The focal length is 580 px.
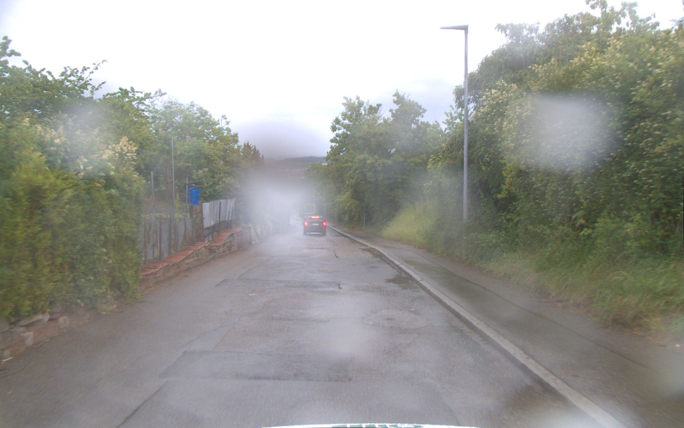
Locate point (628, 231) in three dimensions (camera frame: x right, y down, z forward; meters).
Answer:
(3.72, 0.26, 7.62)

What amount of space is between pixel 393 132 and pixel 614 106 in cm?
2562

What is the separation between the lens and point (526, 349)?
20.4 ft

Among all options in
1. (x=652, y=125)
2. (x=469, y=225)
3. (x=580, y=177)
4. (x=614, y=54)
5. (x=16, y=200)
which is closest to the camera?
(x=16, y=200)

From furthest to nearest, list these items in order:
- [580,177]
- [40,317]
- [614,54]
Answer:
[580,177]
[614,54]
[40,317]

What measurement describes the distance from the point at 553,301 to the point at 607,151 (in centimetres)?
234

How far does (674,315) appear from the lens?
6.40 metres

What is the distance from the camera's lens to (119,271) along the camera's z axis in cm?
931

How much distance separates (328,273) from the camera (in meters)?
15.1

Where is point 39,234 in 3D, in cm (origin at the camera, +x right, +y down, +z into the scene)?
(-356, 26, 665)

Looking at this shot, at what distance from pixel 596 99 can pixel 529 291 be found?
10.5 feet

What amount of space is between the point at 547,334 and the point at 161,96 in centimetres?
3111

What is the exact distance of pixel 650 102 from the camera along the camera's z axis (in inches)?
288

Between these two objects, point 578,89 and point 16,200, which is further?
point 578,89

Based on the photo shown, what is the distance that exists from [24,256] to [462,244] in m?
13.3

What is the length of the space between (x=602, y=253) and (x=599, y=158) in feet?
4.74

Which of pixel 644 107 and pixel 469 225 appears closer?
pixel 644 107

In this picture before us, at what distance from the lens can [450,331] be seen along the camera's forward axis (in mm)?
7673

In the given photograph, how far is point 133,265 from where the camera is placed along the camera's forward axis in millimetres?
9974

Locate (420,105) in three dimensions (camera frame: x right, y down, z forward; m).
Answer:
(4.40, -6.06, 34.92)

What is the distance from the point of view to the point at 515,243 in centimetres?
1301

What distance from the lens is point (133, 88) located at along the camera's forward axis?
3602cm

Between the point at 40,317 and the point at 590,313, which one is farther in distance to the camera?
the point at 590,313
